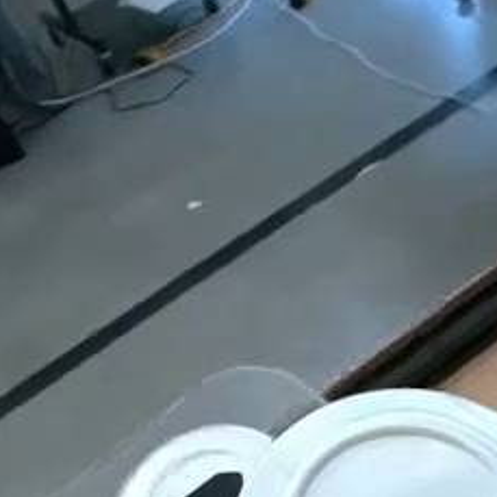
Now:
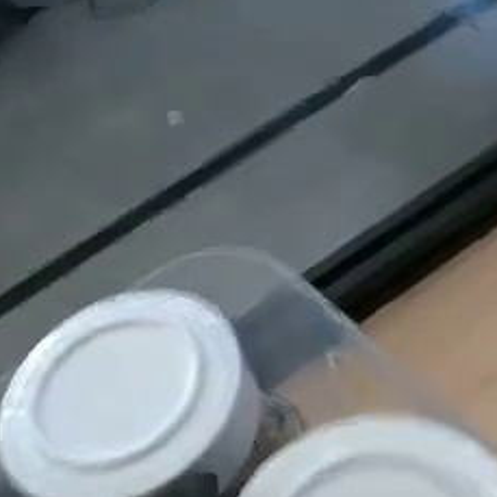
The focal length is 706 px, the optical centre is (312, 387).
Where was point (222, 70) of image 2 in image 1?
[239, 158]
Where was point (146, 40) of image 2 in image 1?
[166, 132]
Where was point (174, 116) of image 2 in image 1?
[194, 204]
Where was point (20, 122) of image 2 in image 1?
[49, 212]
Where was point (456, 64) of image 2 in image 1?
[461, 145]
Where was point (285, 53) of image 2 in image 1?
[298, 140]
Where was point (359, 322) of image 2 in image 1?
hidden
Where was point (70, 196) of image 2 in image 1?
[97, 280]
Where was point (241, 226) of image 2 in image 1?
[261, 305]
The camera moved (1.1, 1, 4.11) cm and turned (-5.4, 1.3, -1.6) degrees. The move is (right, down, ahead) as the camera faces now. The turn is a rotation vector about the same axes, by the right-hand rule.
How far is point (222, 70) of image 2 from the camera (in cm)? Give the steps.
Match in image 1: (239, 158)
Lens distortion: small
Corrected for the turn = (239, 158) rotated by (5.4, -1.3, 1.6) degrees = (227, 79)
Parallax in y = 79 − 70 = 9 px, too small to triangulate
Depth ≈ 202.5 cm
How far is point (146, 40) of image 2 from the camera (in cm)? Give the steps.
Match in image 1: (166, 132)
Lens distortion: small
Corrected for the turn = (166, 132) rotated by (5.4, -1.3, 1.6) degrees = (151, 48)
Parallax in y = 48 − 40 = 8 px, too small to triangulate
Depth ≈ 221.8 cm
